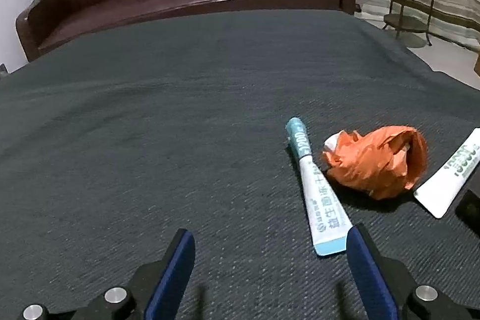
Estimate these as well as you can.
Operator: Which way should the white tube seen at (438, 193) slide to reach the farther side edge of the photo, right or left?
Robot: left
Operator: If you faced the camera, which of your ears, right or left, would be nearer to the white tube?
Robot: left
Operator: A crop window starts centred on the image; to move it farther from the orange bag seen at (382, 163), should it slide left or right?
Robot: left
